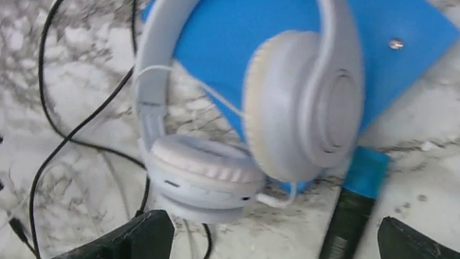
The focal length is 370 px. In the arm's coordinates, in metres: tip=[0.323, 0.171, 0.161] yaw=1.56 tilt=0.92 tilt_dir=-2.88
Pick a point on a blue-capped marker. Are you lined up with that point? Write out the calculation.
Blue-capped marker: pixel (362, 184)
Where the gripper would land, going straight down: (337, 205)
Offset right in the image ≈ 0.018 m
Offset up in the image ≈ 0.014 m
Image right, in the arm's axes = (cos(yaw), sin(yaw)) = (cos(1.56), sin(1.56)) = (0.011, 1.000)
Image up, in the arm's axes = (-sin(yaw), cos(yaw)) = (-1.000, 0.011)
Move = offset right × image right + offset up × image up = 0.018 × (0.011, 1.000) + 0.014 × (-1.000, 0.011) = (-0.014, 0.018) m
Target = tip + move = (0.323, 0.171) + (-0.014, 0.018) = (0.309, 0.189) m
Length of the move = √((-0.014)² + 0.018²) = 0.023 m
Lined up (within 0.02 m)? 0.023 ≥ 0.02, so no
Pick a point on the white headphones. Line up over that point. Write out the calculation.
White headphones: pixel (303, 81)
Where the gripper would land, going straight down: (337, 205)
Offset right in the image ≈ 0.000 m
Offset up in the image ≈ 0.070 m
Image right, in the arm's axes = (cos(yaw), sin(yaw)) = (cos(1.56), sin(1.56)) = (0.011, 1.000)
Image up, in the arm's axes = (-sin(yaw), cos(yaw)) = (-1.000, 0.011)
Move = offset right × image right + offset up × image up = 0.000 × (0.011, 1.000) + 0.070 × (-1.000, 0.011) = (-0.070, 0.001) m
Target = tip + move = (0.323, 0.171) + (-0.070, 0.001) = (0.253, 0.172) m
Length of the move = √((-0.070)² + 0.001²) = 0.070 m
Lined up to begin with (within 0.02 m)? 0.070 ≥ 0.02, so no
